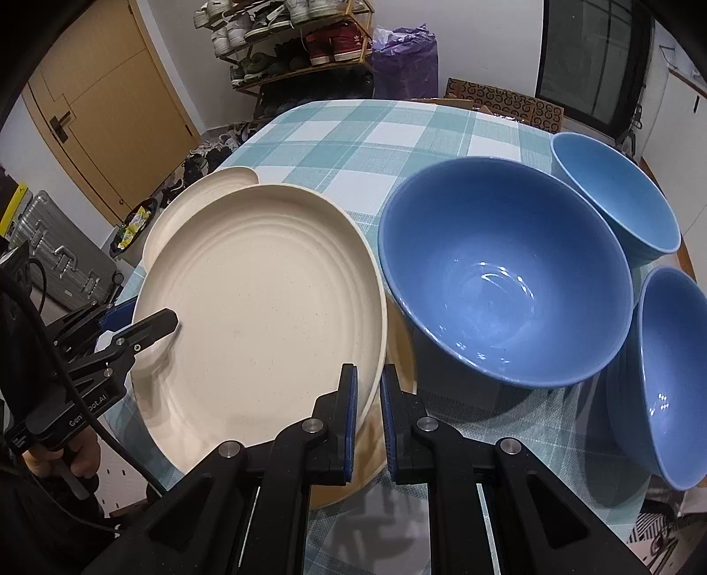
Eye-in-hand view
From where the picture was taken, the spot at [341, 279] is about 16.4 centimeters away.
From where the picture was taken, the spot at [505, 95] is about 71.4 centimeters away.
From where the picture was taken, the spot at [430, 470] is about 6.5 centimeters away.
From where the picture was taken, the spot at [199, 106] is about 130.5 centimeters away.
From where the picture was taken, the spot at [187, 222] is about 17.1 centimeters away.
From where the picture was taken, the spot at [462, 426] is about 17.1 centimeters away.
